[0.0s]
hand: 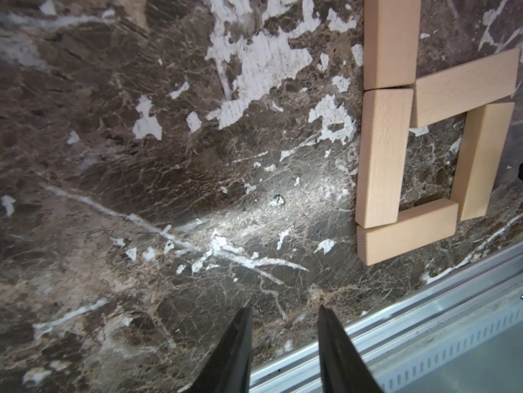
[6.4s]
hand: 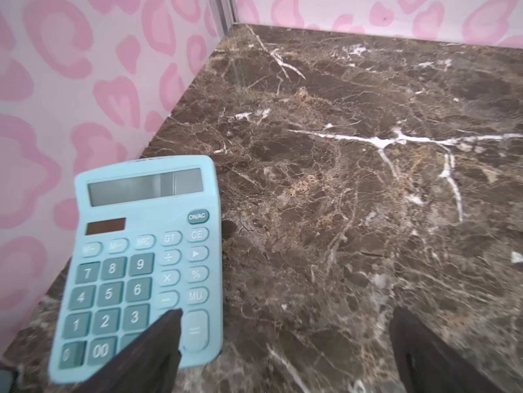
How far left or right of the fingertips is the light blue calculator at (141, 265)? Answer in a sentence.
The lateral move that lines the hand up with the light blue calculator at (141, 265) is 10.6 centimetres left.

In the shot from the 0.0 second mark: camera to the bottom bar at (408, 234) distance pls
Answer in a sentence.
Along the camera's viewing axis, the bottom bar at (408, 234) is 18.2 centimetres out.

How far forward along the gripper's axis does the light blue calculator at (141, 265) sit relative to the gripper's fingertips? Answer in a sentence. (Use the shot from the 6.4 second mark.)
Projected onto the approach axis, the distance from the fingertips to the light blue calculator at (141, 265) comes to 6.0 centimetres.

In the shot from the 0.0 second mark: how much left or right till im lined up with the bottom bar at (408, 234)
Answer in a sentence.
The lateral offset of the bottom bar at (408, 234) from the gripper fingertips is 10.0 centimetres right.

